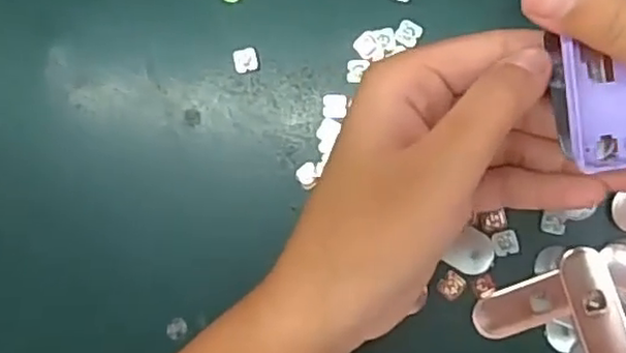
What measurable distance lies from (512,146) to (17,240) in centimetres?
27.0

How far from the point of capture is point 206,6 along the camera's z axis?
31.2 centimetres

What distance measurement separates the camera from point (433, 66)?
0.220 metres

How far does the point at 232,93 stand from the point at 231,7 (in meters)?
0.039

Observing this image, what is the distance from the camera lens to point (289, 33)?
12.01 inches

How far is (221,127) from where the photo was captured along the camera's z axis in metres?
0.313

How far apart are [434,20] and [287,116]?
3.03 inches

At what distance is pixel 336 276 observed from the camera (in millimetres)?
215

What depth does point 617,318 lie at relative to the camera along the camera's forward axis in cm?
26.5

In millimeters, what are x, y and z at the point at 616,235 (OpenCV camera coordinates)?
(124, 24, 270)

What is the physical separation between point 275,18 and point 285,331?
0.484 feet

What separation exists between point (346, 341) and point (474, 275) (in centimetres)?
7.6

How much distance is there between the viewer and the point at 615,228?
27.0 centimetres

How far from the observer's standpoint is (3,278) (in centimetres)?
38.3

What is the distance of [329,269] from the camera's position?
21.6cm

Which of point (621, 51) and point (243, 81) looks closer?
point (621, 51)

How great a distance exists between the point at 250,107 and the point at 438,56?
112 mm

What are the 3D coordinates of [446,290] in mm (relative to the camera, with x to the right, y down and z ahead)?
(57, 48, 287)

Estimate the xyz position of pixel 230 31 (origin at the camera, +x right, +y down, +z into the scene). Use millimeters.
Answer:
(-36, -66, 310)
